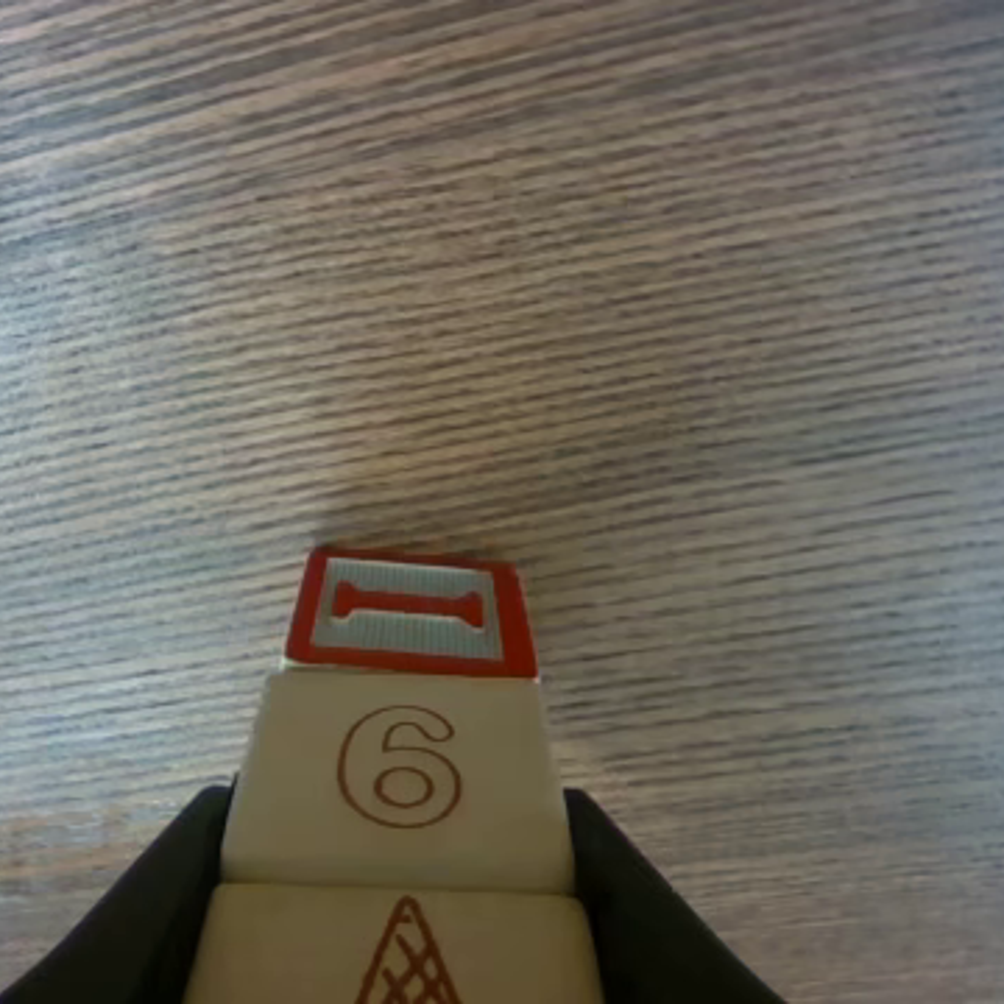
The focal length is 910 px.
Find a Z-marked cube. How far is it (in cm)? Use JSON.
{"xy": [302, 946], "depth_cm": 7.0}
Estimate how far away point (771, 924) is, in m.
0.157
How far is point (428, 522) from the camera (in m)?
0.129
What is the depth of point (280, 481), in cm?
12.8
